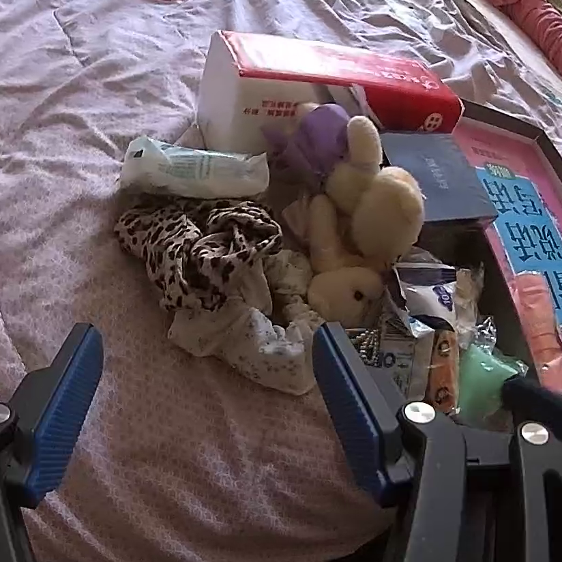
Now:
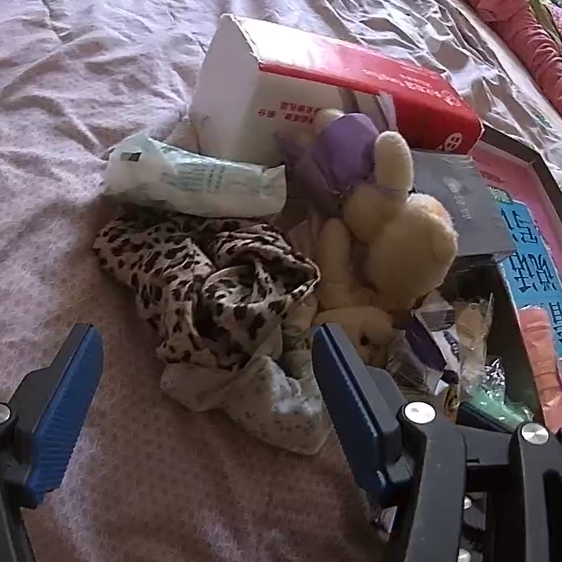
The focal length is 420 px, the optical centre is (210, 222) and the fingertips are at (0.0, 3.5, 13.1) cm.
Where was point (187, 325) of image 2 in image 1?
[178, 276]
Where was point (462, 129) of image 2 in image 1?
[441, 109]
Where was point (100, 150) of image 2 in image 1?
[119, 154]
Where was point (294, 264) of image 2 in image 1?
[261, 226]
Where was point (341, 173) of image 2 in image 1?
[321, 156]
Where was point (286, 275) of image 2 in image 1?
[258, 235]
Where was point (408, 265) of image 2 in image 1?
[384, 228]
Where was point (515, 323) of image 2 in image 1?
[504, 284]
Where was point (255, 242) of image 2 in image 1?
[233, 212]
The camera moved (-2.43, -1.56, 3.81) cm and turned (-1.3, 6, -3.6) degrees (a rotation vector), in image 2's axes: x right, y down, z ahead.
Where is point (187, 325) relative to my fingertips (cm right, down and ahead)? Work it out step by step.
Match in image 1: (178, 276)
Lens distortion: small
Corrected for the turn = (178, 276) rotated by (1.3, -6, 3.6) degrees = (130, 263)
Shift in y = 263 - 325 = -62 px
Pixels from centre = 263 - 222 = 41 px
Depth = (focal length × move down - pixels from centre × move ahead) / shift = (420 × (-1.56) - 41 × 3.81) / (-62) = (-655.2 - 156.21) / (-62) = -811.41 / (-62) = 13.1 cm
Right of the camera = (x - centre x) × depth / focal length = (187 - 210) × 13.1 / 420 = -0.7 cm
Down from the camera = (y - centre y) × depth / focal length = (325 - 222) × 13.1 / 420 = 3.2 cm
Offset = (right, down, depth) - fingertips = (-0.7, 3.2, 13.1) - (0.0, 3.5, 13.1) = (-0.7, -0.3, 0.0) cm
Is that point where the fingertips would close? yes
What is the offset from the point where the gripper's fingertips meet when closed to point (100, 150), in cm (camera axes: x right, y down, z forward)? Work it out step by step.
Match in image 1: (119, 154)
Lens distortion: small
Corrected for the turn = (119, 154) rotated by (1.3, -6, 3.6) degrees = (76, 135)
Shift in x = 76 - 100 = -24 px
Pixels from centre = 76 - 210 = -134 px
Depth = (focal length × move right - pixels from centre × move ahead) / shift = (420 × (-2.43) - (-134) × 3.81) / (-24) = (-1020.6 - (-510.54)) / (-24) = -510.06 / (-24) = 21.3 cm
Right of the camera ≈ -5.8 cm
Down from the camera ≈ -3.8 cm
Offset = (right, down, depth) - fingertips = (-5.8, -3.8, 21.3) - (0.0, 3.5, 13.1) = (-5.8, -7.3, 8.2) cm
Is that point where the fingertips would close? no
